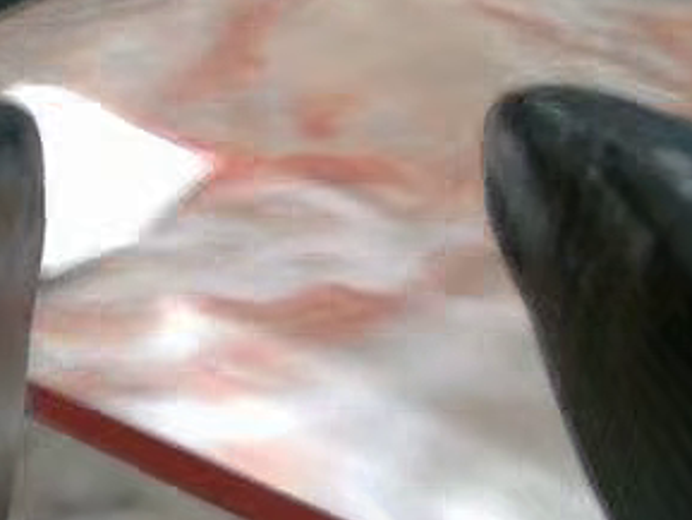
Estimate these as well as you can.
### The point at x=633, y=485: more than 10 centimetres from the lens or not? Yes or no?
no

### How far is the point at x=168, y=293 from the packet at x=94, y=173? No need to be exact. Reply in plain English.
Just about 7 centimetres.

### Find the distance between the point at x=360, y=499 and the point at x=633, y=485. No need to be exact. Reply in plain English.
roughly 18 centimetres

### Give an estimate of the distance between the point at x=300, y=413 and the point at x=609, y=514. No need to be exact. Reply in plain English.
The distance is about 19 centimetres.

